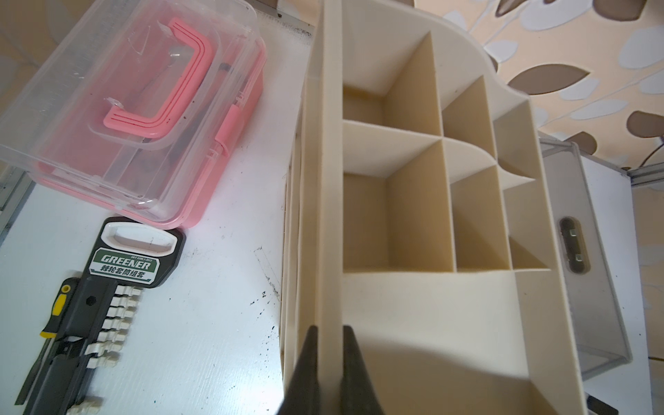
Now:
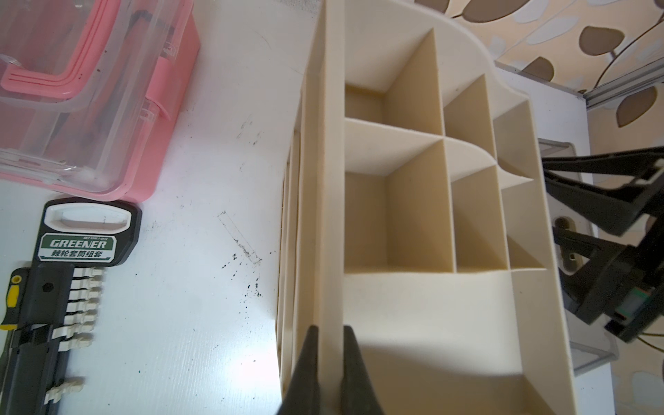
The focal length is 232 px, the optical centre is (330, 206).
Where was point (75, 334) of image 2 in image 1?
[105, 352]
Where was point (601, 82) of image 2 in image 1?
[647, 163]
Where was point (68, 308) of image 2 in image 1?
[104, 325]
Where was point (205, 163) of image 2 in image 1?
[250, 198]
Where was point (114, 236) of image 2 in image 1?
[158, 258]
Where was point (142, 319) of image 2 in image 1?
[167, 346]
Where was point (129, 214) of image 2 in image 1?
[175, 239]
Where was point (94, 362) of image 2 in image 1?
[115, 384]
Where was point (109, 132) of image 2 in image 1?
[180, 169]
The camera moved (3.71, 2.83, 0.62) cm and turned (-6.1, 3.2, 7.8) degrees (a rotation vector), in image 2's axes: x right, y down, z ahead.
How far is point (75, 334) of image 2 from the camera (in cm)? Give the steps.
In image 1: (105, 352)
Lens distortion: small, but non-square pixels can throw off triangulation
Depth ≈ 26.8 cm
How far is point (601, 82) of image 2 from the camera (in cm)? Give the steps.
In image 1: (647, 163)
Lens distortion: small, but non-square pixels can throw off triangulation
Depth ≈ 57.7 cm
